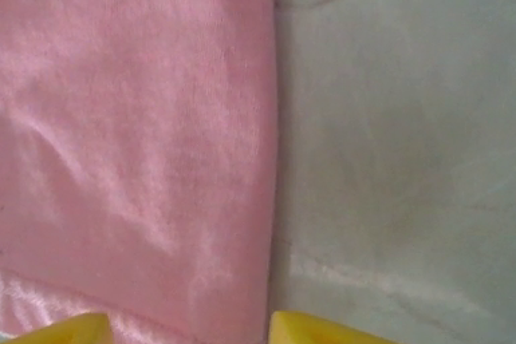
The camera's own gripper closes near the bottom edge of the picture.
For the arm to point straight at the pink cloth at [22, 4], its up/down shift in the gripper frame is 4.0cm up.
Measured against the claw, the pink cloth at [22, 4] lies left.
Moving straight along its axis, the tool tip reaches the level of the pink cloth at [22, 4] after 9.0cm.
